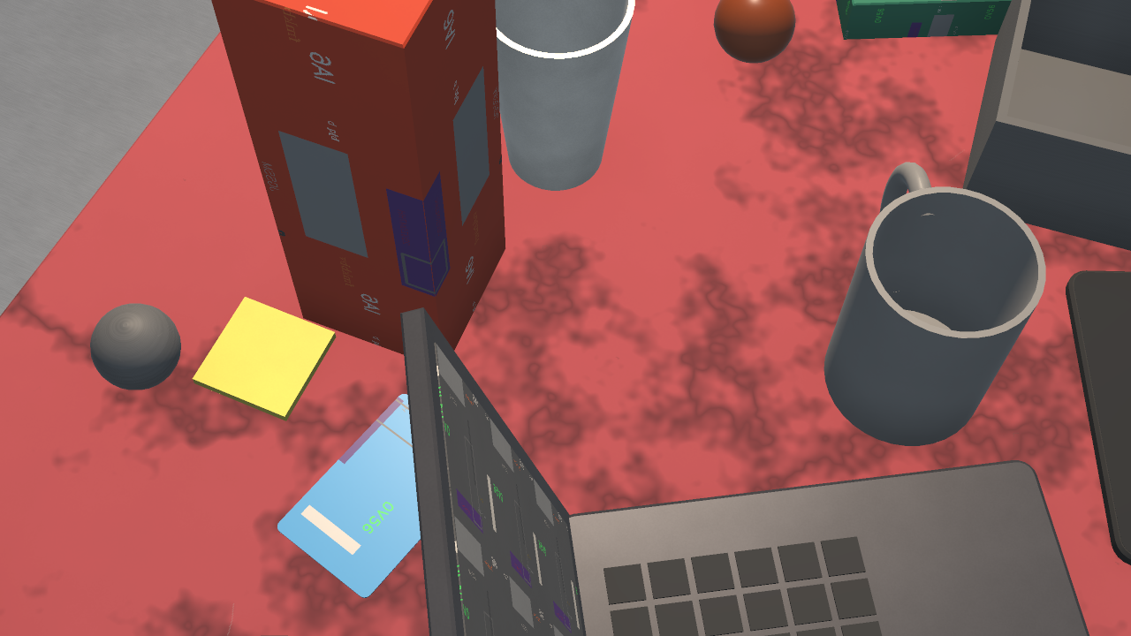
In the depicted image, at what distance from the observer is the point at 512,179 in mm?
728

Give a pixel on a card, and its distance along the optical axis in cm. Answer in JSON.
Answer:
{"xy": [362, 506], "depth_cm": 63.7}

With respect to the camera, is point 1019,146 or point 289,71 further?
point 1019,146

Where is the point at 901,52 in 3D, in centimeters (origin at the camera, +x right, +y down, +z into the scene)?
(18.2, -14.4, 77.4)

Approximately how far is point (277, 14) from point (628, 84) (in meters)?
0.304

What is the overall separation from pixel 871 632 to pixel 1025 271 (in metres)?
0.165

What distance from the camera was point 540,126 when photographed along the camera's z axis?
673 mm

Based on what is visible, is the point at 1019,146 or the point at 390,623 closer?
the point at 390,623

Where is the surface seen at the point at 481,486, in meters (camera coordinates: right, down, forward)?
(-0.028, 0.056, 0.475)

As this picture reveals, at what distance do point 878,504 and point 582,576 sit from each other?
13.4 centimetres

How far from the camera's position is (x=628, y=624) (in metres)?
0.599

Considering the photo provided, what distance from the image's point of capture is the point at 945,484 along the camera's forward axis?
634 millimetres

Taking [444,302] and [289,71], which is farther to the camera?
[444,302]

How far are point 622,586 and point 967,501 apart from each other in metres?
0.158

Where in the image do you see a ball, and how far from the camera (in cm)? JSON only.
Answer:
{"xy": [135, 346], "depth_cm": 63.5}

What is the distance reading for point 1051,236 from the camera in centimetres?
71.5

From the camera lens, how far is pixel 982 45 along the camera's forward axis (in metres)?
0.777

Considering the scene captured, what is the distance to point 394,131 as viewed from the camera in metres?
0.520

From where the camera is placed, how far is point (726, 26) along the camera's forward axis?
0.742 meters
